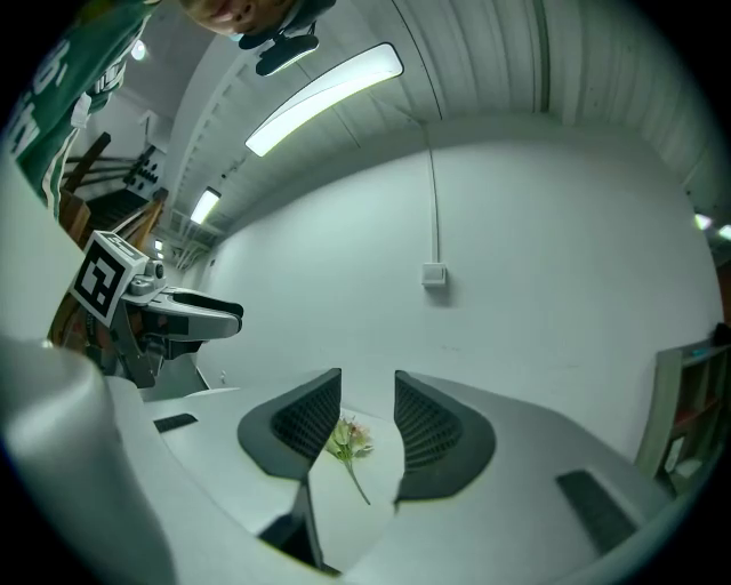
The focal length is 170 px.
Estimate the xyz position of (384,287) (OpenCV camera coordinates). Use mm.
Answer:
(73, -15, 767)

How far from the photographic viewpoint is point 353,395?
2.324 ft

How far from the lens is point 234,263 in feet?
5.695

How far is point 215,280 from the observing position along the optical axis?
6.533 ft

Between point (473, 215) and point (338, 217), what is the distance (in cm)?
76.4

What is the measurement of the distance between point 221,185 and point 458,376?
119.06 inches

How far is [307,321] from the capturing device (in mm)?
937

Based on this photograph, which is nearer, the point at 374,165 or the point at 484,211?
the point at 484,211

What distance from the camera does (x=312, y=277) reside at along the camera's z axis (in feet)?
3.315

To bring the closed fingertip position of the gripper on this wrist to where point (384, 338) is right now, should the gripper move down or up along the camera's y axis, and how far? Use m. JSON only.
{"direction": "down", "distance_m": 0.150}

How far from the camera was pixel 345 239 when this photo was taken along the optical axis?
95.5 cm

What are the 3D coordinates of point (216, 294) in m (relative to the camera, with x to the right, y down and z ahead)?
(-1.991, 0.047, 1.830)

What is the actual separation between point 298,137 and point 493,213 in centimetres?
162.3

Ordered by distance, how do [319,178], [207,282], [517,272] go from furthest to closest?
1. [207,282]
2. [319,178]
3. [517,272]

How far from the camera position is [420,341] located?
0.636m

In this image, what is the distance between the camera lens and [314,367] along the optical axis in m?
0.841

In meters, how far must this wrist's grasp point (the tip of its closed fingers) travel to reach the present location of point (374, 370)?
0.657

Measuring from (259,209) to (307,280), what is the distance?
1564 mm

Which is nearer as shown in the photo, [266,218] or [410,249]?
[410,249]

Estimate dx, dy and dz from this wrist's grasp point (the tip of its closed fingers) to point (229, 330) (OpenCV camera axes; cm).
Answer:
(-13.9, -1.1, 4.3)

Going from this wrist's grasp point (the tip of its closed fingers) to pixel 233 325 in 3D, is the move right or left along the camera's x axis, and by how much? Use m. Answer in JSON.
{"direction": "left", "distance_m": 0.136}

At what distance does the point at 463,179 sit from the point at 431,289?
56.7cm

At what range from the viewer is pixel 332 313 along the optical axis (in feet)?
2.846

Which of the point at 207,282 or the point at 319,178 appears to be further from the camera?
the point at 207,282

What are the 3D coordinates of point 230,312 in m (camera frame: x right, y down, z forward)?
(-0.154, 0.024, 0.161)

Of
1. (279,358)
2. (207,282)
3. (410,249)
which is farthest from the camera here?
(207,282)

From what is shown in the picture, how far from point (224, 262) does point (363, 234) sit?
225.1 centimetres
